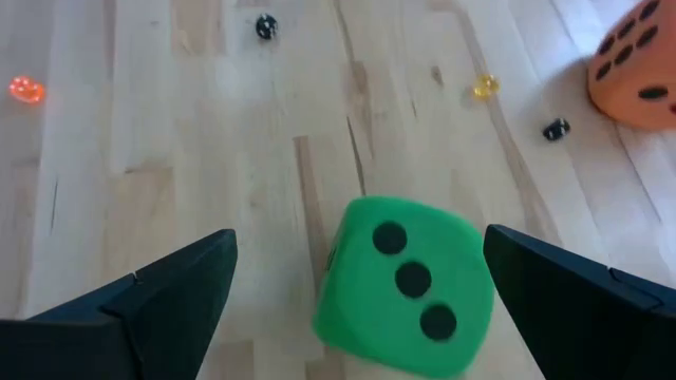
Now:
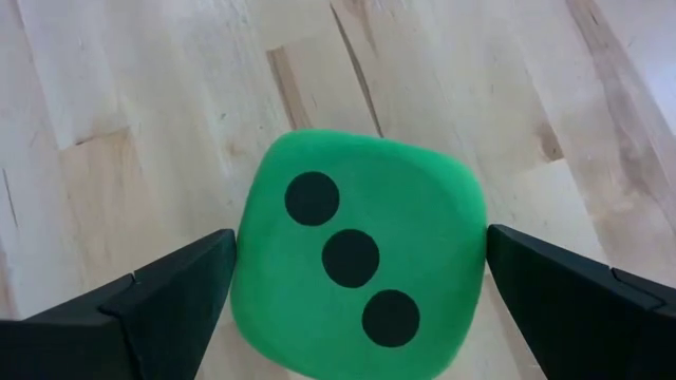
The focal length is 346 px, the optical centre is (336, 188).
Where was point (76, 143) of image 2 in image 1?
[126, 172]
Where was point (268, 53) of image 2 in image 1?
[295, 139]
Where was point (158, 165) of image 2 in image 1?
[190, 202]
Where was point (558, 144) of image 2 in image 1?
hidden
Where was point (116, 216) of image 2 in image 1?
[143, 237]
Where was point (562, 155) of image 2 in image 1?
hidden
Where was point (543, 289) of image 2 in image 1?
on the gripper
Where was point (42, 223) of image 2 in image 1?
[76, 230]
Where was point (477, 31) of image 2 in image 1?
[444, 155]
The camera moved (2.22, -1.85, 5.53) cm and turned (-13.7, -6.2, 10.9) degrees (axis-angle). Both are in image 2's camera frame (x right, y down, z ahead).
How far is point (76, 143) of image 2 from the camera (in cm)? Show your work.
Match in image 1: (126, 172)
Lens distortion: small
Corrected for the turn = (126, 172) rotated by (13.7, 6.2, -10.9) degrees = (163, 127)
Parallax in x = 163 - 76 = 87 px
Pixels from centre = 163 - 336 = -173 px
Depth = (focal length · move right - pixels from centre · move ahead) / parallax = (346 · 2.22 - (-173) · 5.53) / 87 = (768.12 - (-956.69)) / 87 = 1724.81 / 87 = 19.8 cm
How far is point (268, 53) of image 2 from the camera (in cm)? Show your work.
Match in image 1: (295, 139)
Lens distortion: small
Corrected for the turn = (295, 139) rotated by (13.7, 6.2, -10.9) degrees = (314, 57)
Parallax in x = 314 - 268 = 46 px
Pixels from centre = 314 - 336 = -22 px
Depth = (focal length · move right - pixels from centre · move ahead) / parallax = (346 · 2.22 - (-22) · 5.53) / 46 = (768.12 - (-121.66)) / 46 = 889.78 / 46 = 19.3 cm
